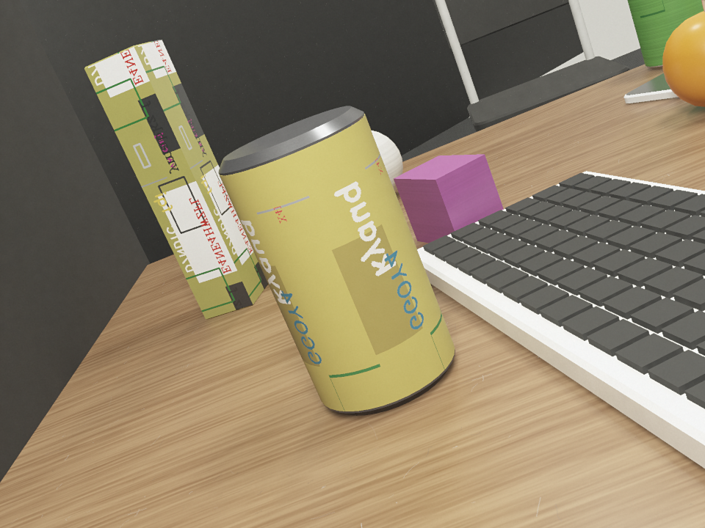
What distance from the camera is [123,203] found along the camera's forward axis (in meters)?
3.718

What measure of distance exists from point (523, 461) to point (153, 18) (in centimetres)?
389.3

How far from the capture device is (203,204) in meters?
0.531

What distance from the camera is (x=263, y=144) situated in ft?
1.054

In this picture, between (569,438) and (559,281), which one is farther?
(559,281)

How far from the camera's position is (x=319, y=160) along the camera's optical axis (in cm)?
30.0

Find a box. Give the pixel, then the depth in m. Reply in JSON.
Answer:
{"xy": [178, 176], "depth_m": 0.527}

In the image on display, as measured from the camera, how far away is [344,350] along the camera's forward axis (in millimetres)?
323

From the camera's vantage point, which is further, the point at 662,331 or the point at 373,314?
the point at 373,314

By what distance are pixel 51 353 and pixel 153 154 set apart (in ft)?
0.517

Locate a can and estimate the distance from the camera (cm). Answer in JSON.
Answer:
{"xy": [341, 261], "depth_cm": 31.0}

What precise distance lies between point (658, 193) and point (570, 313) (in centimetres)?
12.5

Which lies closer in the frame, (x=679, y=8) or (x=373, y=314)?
(x=373, y=314)

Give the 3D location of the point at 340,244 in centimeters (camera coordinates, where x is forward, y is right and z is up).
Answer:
(30.8, -0.5, 0.8)

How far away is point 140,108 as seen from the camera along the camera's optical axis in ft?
1.687

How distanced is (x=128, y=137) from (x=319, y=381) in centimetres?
26.5

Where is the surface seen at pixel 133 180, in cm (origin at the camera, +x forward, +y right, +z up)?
(374.5, -104.9, 39.9)

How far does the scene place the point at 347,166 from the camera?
1.002 feet

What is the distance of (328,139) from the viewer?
30.0 cm
